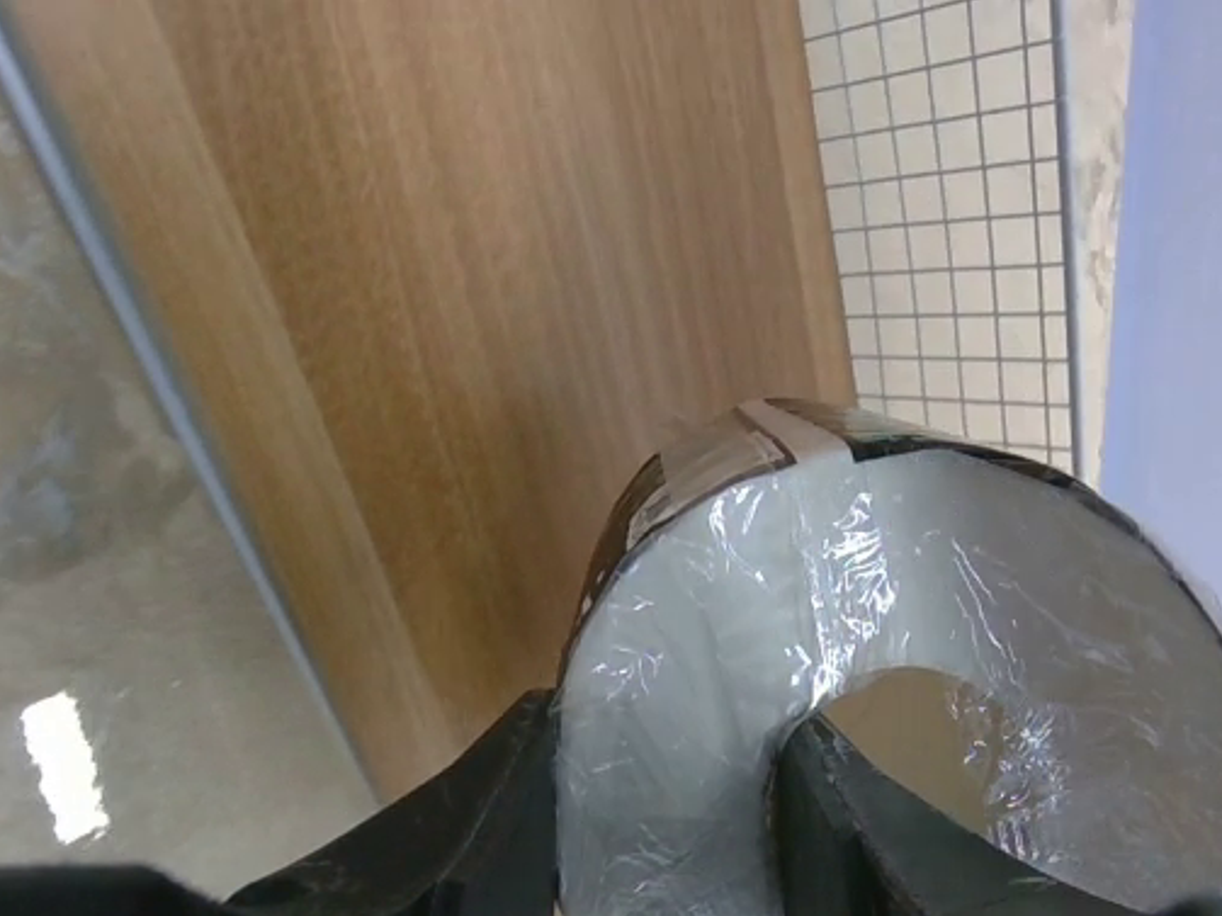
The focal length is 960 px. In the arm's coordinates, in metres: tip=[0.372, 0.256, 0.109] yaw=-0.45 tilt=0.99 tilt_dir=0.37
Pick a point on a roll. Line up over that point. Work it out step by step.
Roll: at (807, 550)
Where the gripper would land: (395, 621)
Error right in the picture ~ -0.002 m
Error up in the picture ~ 0.029 m
Picture right, in the arm's axes = (cos(yaw), sin(yaw)) = (cos(-0.45), sin(-0.45)) = (0.900, -0.435)
Picture up, in the arm's axes = (-sin(yaw), cos(yaw)) = (0.435, 0.900)
Move = error right * picture right + error up * picture up = -0.002 * (0.900, -0.435) + 0.029 * (0.435, 0.900) = (0.011, 0.027) m
Goal = tip + move = (0.372, 0.256) + (0.011, 0.027) = (0.383, 0.283) m
Length of the move = sqrt(0.011**2 + 0.027**2) = 0.029 m
Lined up before moving (within 0.02 m)? 0.029 >= 0.02, so no
